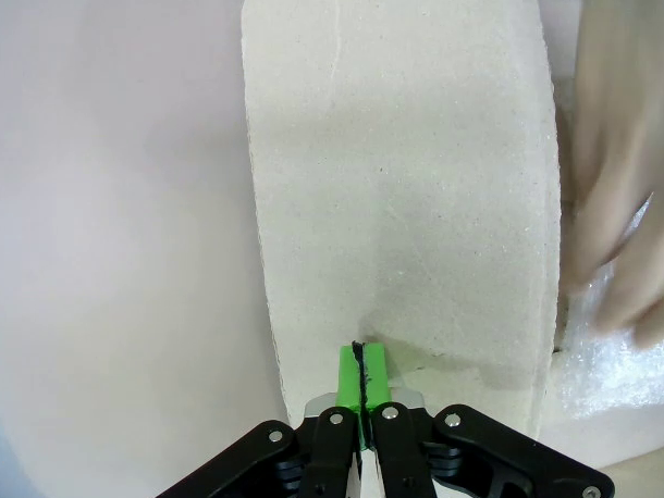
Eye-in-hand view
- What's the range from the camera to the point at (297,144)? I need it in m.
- Around 0.165 meters.
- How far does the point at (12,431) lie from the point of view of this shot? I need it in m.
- 0.291 meters from the camera.
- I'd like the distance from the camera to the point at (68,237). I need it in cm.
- I'd say 23.1 centimeters.
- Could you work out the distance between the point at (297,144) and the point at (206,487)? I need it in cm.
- Estimated: 13.5 centimeters.
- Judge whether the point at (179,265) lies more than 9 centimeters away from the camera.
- yes
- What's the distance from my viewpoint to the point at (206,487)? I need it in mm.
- Maybe 84 millimeters.
